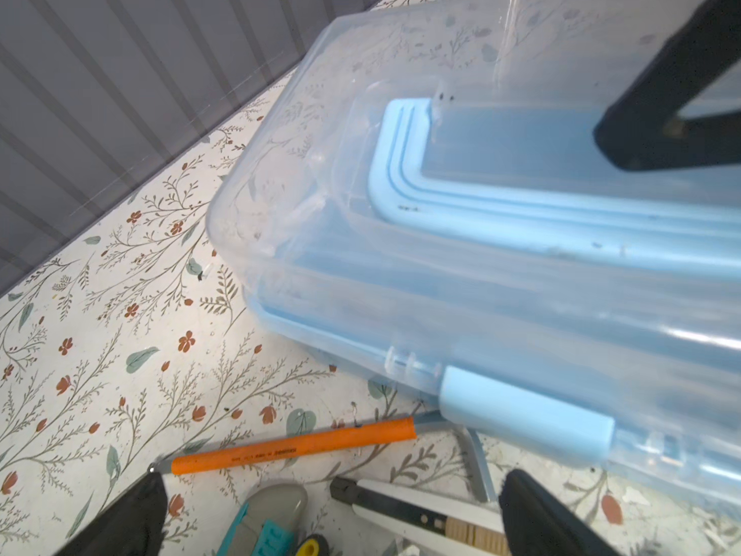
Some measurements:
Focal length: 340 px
Question: Sideways bump of the white knife seen at 415,511 with the gripper: leading edge is right or left, camera view?
Answer: right

Question: Which direction, right or left, do you sweep the white knife seen at 415,511 to get it closer to the gripper, as the camera sees it?
Answer: left

